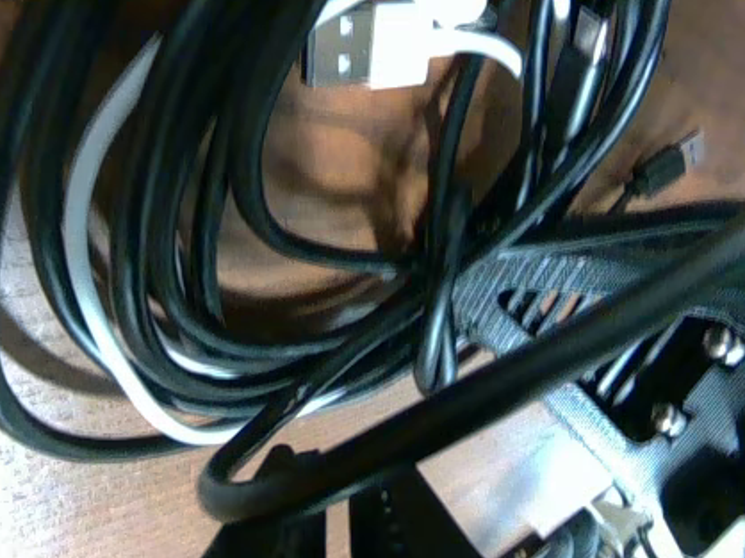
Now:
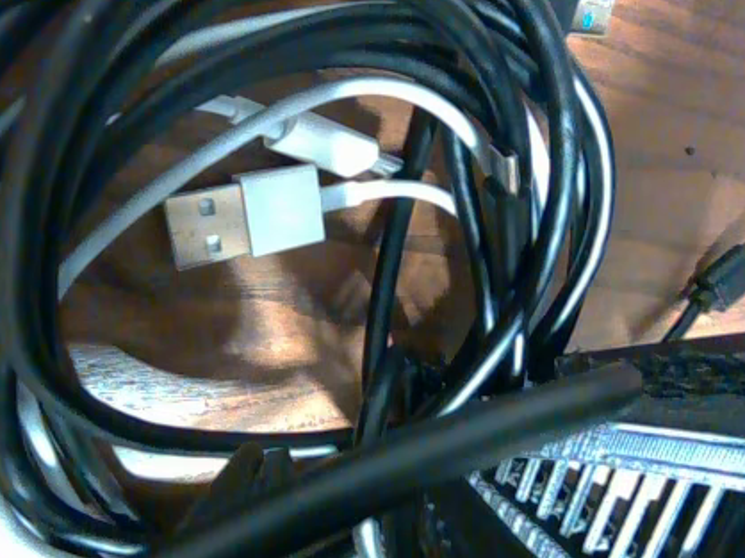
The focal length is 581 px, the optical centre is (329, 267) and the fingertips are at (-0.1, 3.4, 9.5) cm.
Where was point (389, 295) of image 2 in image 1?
[454, 141]
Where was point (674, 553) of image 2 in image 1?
[640, 362]
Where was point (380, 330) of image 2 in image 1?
[446, 173]
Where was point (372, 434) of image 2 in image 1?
[453, 262]
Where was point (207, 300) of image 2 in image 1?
[306, 123]
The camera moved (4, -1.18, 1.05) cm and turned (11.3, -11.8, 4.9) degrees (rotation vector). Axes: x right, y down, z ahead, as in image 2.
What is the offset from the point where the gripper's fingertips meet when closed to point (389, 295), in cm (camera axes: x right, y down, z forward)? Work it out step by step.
Same point in image 1: (454, 141)
Lens distortion: small
Corrected for the turn = (454, 141) rotated by (-11.3, 11.8, -4.9) degrees = (575, 238)
Disparity in x = 575 - 389 = 186 px
Pixels from centre = 575 - 329 = 246 px
Depth = (focal length * move right - pixels from centre * move ahead) / disparity = (581 * 4 - 246 * 1.05) / 186 = (2324 - 258.3) / 186 = 2065.7 / 186 = 11.1 cm
Right of the camera = (x - centre x) * depth / focal length = (389 - 329) * 11.1 / 581 = 1.1 cm
Down from the camera = (y - centre y) * depth / focal length = (295 - 267) * 11.1 / 581 = 0.5 cm
Offset = (right, down, depth) - fingertips = (1.1, 0.5, 11.1) - (-0.1, 3.4, 9.5) = (1.2, -2.9, 1.6) cm
Between the fingers? no
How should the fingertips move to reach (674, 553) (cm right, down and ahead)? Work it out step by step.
Same point in image 1: (640, 362)
Lens distortion: small
Corrected for the turn = (640, 362) rotated by (-11.3, 11.8, -4.9) degrees = (855, 472)
Disparity in x = 855 - 674 = 181 px
Pixels from centre = 855 - 329 = 526 px
Depth = (focal length * move right - pixels from centre * move ahead) / disparity = (581 * 4 - 526 * 1.05) / 181 = (2324 - 552.3) / 181 = 1771.7 / 181 = 9.8 cm
Right of the camera = (x - centre x) * depth / focal length = (674 - 329) * 9.8 / 581 = 5.8 cm
Down from the camera = (y - centre y) * depth / focal length = (553 - 267) * 9.8 / 581 = 4.8 cm
Offset = (right, down, depth) - fingertips = (5.8, 4.8, 9.8) - (-0.1, 3.4, 9.5) = (5.9, 1.4, 0.3) cm
Between the fingers? no
